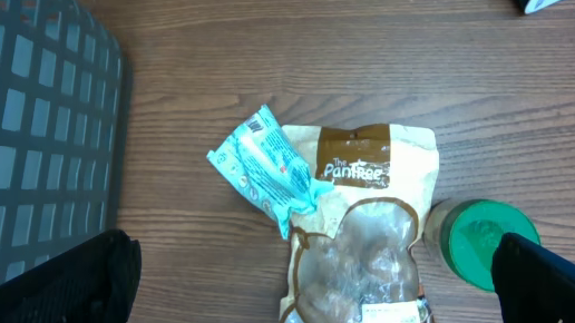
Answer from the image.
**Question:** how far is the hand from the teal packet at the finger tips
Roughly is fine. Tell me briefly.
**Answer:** The teal packet is 24 cm away.

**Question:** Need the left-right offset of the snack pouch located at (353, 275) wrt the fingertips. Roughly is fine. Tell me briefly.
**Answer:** Around 4 cm right.

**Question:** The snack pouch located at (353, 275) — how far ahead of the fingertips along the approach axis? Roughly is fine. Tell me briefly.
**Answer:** 15 cm along the approach axis.

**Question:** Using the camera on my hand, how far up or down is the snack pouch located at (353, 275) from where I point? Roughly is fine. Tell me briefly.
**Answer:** Roughly 18 cm down.

